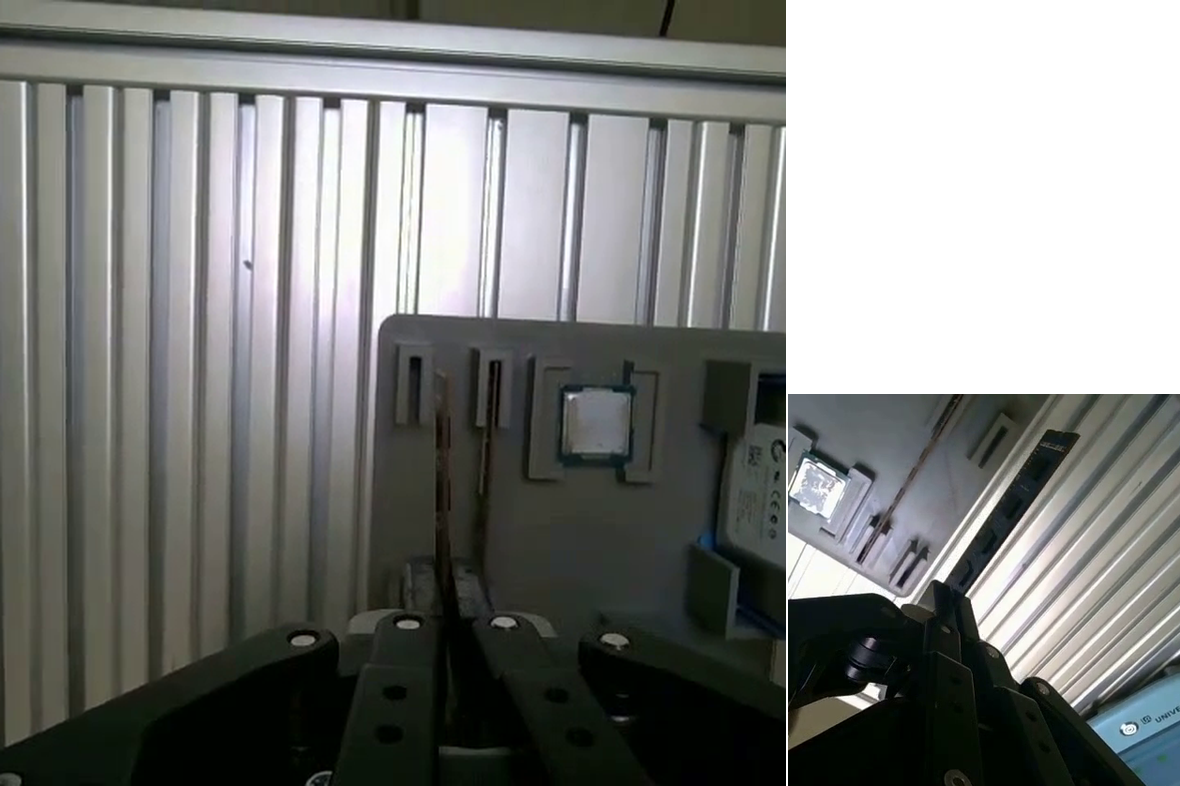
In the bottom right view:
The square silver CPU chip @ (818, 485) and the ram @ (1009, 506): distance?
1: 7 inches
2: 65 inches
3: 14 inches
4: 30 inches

1

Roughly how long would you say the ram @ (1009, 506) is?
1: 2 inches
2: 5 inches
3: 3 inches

3

